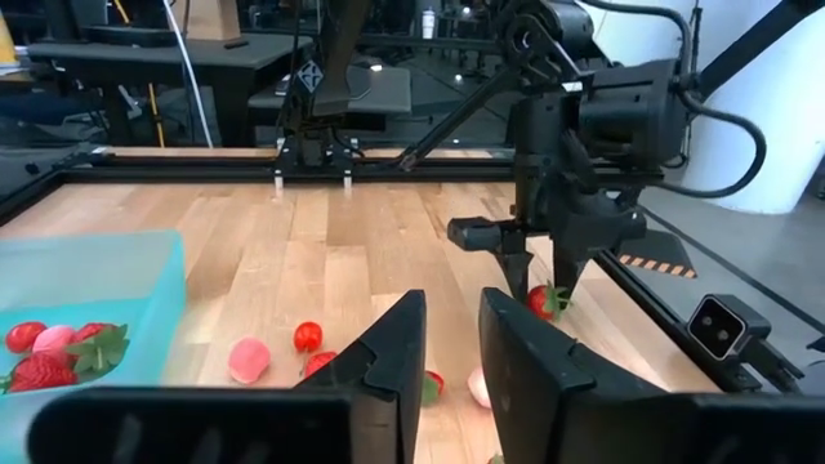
the red strawberry at (39, 373) depth along approach from the gripper tips: 13.7 centimeters
fingertip approach distance the pale pink fruit at (250, 356): 16.8 centimeters
Up/down (gripper camera) from the gripper's centerline to the pale pink fruit at (250, 356): Down
the red strawberry at (39, 373) left/right of gripper: Left
